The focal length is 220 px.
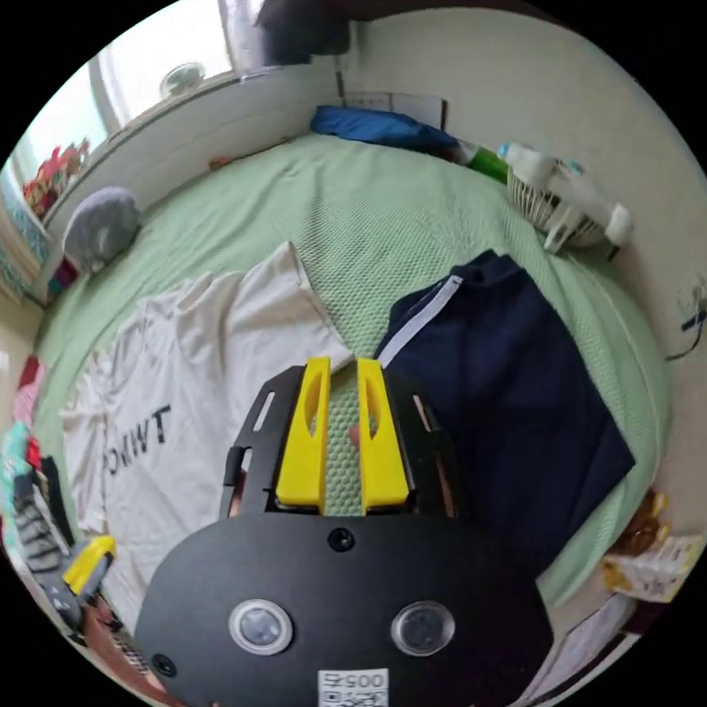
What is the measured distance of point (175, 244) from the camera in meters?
0.40

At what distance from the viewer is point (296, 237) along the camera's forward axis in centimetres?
30.3

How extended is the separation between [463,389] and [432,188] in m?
0.40

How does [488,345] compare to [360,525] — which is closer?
[360,525]

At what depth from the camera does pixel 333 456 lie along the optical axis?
0.17 meters

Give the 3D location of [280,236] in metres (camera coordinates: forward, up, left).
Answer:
(0.311, 0.180, 0.111)

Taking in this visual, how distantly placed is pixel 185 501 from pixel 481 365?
0.965ft

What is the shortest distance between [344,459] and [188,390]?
17.2 cm

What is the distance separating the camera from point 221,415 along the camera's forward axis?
0.569ft

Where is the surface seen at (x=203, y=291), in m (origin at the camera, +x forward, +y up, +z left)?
(0.237, 0.079, 0.184)

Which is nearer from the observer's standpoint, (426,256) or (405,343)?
(405,343)

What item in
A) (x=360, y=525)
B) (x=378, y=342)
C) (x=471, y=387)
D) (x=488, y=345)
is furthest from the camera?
(x=378, y=342)

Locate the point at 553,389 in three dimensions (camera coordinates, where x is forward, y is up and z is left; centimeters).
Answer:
(15.1, -2.9, -17.8)

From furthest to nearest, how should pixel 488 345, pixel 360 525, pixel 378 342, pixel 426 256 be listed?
pixel 426 256 > pixel 378 342 > pixel 488 345 > pixel 360 525

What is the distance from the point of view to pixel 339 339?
0.21 metres

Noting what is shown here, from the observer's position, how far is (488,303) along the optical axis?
0.619 feet

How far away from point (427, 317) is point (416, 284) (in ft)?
0.27

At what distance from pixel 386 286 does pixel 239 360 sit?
0.585 feet

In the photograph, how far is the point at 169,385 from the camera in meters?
0.21

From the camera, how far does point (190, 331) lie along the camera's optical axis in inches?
7.80

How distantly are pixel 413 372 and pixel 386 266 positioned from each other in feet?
0.52

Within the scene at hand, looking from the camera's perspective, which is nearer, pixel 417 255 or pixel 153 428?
pixel 153 428

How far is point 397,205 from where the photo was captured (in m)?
0.32
